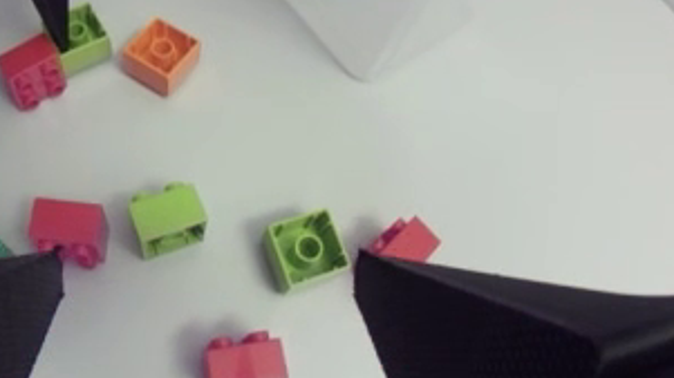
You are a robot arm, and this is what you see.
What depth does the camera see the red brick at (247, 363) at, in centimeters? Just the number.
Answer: 19.8
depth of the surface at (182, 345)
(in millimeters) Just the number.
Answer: 222
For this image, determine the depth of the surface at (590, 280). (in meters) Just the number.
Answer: 0.304
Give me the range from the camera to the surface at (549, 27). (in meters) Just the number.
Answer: 0.397
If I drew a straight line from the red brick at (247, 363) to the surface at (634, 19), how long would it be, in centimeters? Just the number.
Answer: 50.7
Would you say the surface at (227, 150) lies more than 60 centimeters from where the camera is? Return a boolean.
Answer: false
